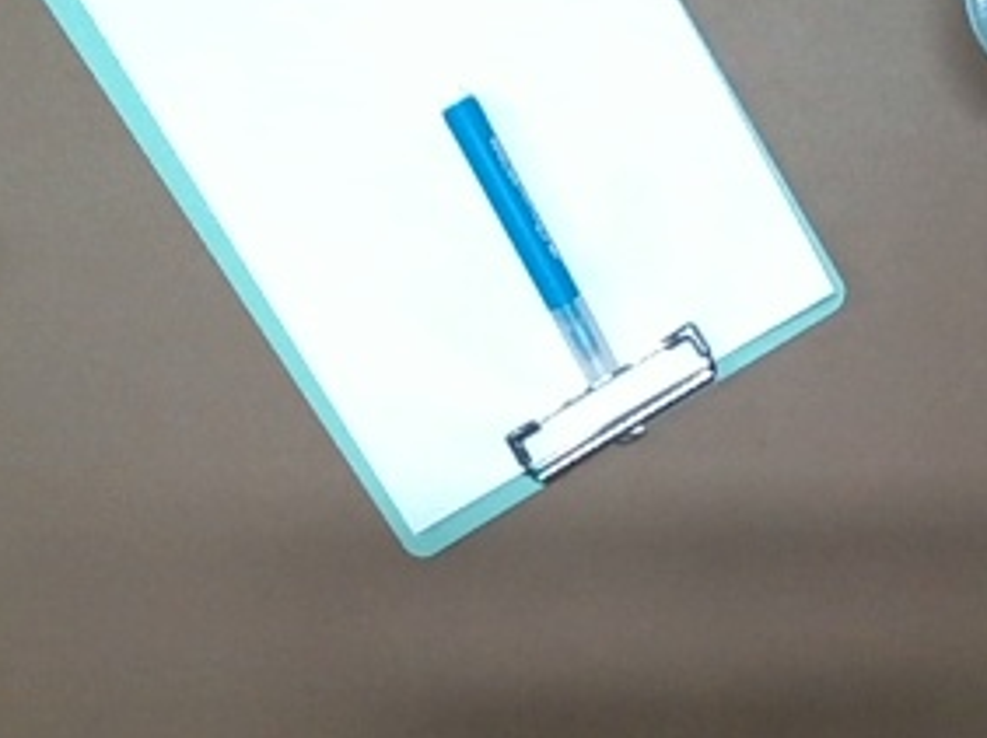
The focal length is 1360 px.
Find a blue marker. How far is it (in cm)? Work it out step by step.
Location: (463, 117)
Endpoints: (457, 102), (604, 377)
Span in pixels = √((604 − 457)² + (377 − 102)²) = 312 px
True span ≈ 12.7 cm
Depth = focal length × true span ÷ span in pixels = 1360 × 12.7 ÷ 312 = 55.4 cm
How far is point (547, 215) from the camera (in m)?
0.57
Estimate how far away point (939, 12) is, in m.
0.55
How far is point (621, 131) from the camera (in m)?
0.56
